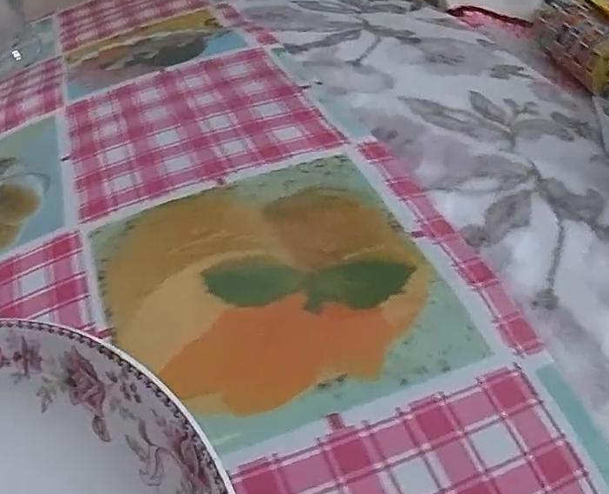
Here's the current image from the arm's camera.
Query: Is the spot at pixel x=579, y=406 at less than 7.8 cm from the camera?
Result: No.
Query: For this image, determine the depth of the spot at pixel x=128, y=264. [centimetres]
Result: ~19.4 cm.
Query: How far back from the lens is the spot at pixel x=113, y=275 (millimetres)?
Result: ~190 mm.
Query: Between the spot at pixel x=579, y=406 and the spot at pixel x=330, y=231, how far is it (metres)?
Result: ~0.107 m.
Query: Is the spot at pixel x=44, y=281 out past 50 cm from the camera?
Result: No.
